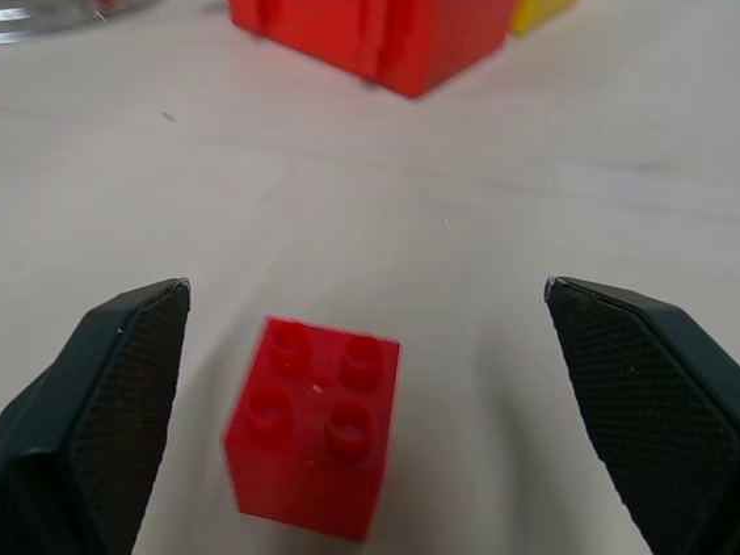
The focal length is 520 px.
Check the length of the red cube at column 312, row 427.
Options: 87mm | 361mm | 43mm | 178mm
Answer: 43mm
